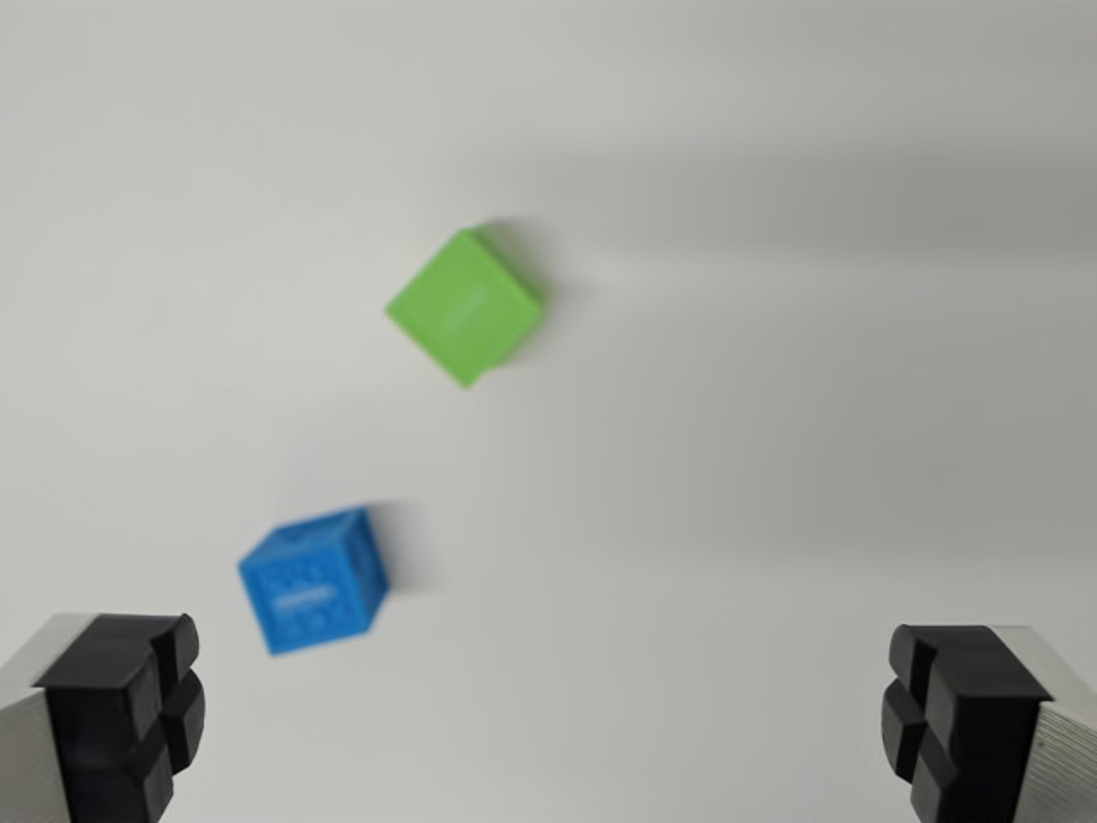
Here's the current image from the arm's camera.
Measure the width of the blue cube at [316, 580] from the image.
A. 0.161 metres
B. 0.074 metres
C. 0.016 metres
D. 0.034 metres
B.
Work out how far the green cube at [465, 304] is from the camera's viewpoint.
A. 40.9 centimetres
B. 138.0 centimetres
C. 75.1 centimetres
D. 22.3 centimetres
A.
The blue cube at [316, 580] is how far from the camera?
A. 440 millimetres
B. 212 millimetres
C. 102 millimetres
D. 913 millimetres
A.
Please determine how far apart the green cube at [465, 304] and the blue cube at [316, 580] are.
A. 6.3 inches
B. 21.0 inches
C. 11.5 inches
A.
